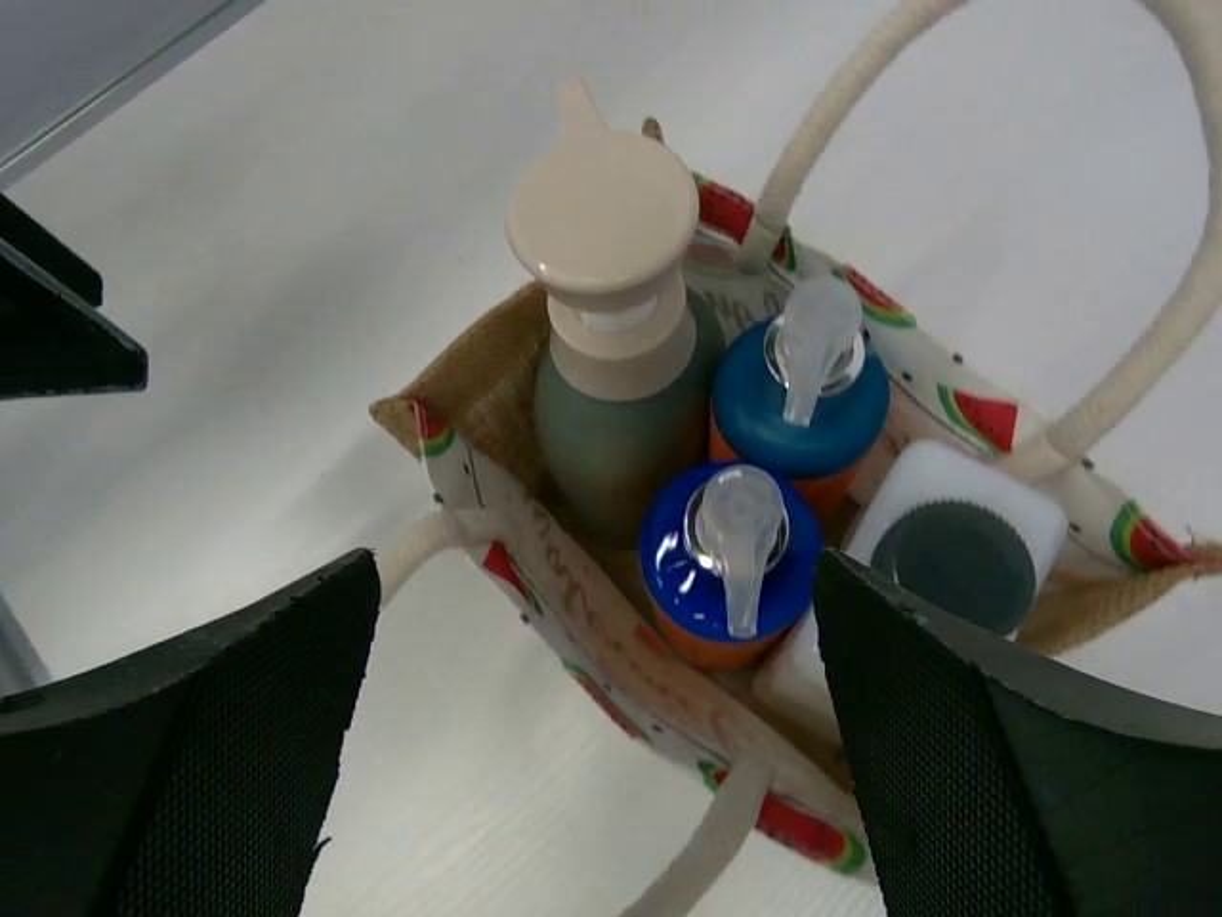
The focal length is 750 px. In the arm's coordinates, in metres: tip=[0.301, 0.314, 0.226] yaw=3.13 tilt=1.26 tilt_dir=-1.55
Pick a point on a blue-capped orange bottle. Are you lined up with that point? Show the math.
Blue-capped orange bottle: pixel (799, 390)
Going straight down, the gripper lands at: (627, 656)
Offset right in the picture ~ 0.049 m
Offset up in the picture ~ 0.054 m
Picture right, in the arm's axes = (cos(yaw), sin(yaw)) = (cos(3.13), sin(3.13)) = (-1.000, 0.012)
Picture up, in the arm's axes = (-sin(yaw), cos(yaw)) = (-0.012, -1.000)
Move = offset right * picture right + offset up * picture up = 0.049 * (-1.000, 0.012) + 0.054 * (-0.012, -1.000) = (-0.050, -0.053) m
New position = tip + move = (0.301, 0.314) + (-0.050, -0.053) = (0.251, 0.261) m
Distance to move = sqrt((-0.050)**2 + (-0.053)**2) = 0.073 m
Lined up (within 0.02 m)? 0.073 >= 0.02, so no
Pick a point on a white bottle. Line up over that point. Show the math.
White bottle: pixel (961, 533)
Going straight down, the gripper lands at: (627, 656)
Offset right in the picture ~ 0.084 m
Offset up in the picture ~ 0.014 m
Picture right, in the arm's axes = (cos(yaw), sin(yaw)) = (cos(3.13), sin(3.13)) = (-1.000, 0.012)
Picture up, in the arm's axes = (-sin(yaw), cos(yaw)) = (-0.012, -1.000)
Move = offset right * picture right + offset up * picture up = 0.084 * (-1.000, 0.012) + 0.014 * (-0.012, -1.000) = (-0.084, -0.013) m
New position = tip + move = (0.301, 0.314) + (-0.084, -0.013) = (0.217, 0.301) m
Distance to move = sqrt((-0.084)**2 + (-0.013)**2) = 0.085 m
Lined up before moving (within 0.02 m)? 0.085 >= 0.02, so no
